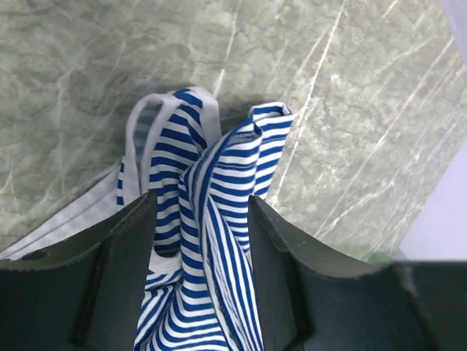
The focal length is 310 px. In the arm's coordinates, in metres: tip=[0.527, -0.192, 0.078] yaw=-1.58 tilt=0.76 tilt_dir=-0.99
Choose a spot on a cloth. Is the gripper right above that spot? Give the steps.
Cloth: at (203, 173)
Going straight down, the gripper lands at: (159, 166)
Error right in the image ≈ 0.013 m
Error up in the image ≈ 0.003 m
Image right, in the arm's axes = (cos(yaw), sin(yaw)) = (cos(-1.58), sin(-1.58)) = (-0.009, -1.000)
Image up, in the arm's axes = (-sin(yaw), cos(yaw)) = (1.000, -0.009)
Move = error right · image right + error up · image up = 0.013 · (-0.009, -1.000) + 0.003 · (1.000, -0.009) = (0.003, -0.013) m
Target = tip + move = (0.527, -0.192) + (0.003, -0.013) = (0.530, -0.205) m
Distance to move = √(0.003² + (-0.013)²) = 0.013 m
Lined up (within 0.02 m)? 0.013 < 0.02, so yes
